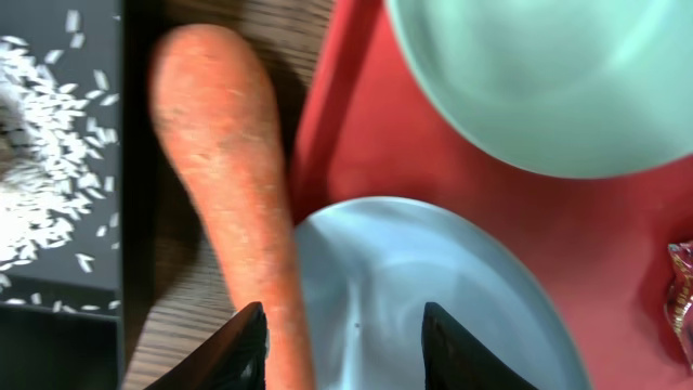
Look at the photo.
1. How much approach distance remains between the fingertips and the red-and-silver wrapper at column 675, row 314? Roughly is fine.
~6 cm
2. How much approach distance remains between the fingertips and the plate at column 393, row 255? Roughly is fine.
~5 cm
3. How much approach distance remains between the fingertips and the carrot at column 212, row 93? Roughly is fine.
~4 cm
4. Is the red-and-silver wrapper at column 675, row 314 to the gripper's left or to its right?
right
